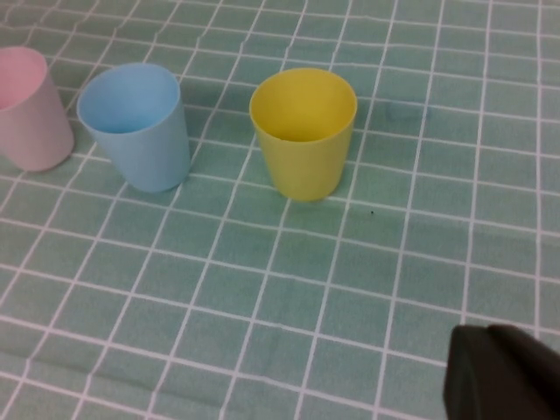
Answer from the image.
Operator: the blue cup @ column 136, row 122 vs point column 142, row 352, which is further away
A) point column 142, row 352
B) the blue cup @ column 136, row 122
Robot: B
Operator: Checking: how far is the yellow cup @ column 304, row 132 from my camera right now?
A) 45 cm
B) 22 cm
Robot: A
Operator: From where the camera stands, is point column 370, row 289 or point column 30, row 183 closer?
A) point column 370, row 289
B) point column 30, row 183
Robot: A
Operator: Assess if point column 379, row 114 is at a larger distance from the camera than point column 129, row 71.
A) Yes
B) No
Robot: A
